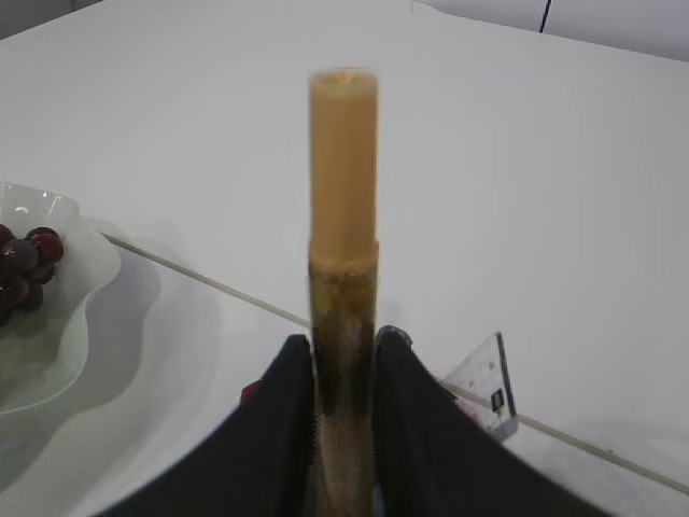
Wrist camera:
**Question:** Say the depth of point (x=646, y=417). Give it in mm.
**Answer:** approximately 290 millimetres

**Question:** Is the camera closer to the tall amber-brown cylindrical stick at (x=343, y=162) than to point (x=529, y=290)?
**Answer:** yes

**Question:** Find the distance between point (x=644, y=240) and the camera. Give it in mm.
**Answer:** approximately 399 millimetres

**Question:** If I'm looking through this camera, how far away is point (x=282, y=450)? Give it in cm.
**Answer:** approximately 7.5 centimetres

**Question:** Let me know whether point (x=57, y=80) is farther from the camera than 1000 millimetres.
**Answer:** no

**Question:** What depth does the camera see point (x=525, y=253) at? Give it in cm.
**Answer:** approximately 38.6 centimetres

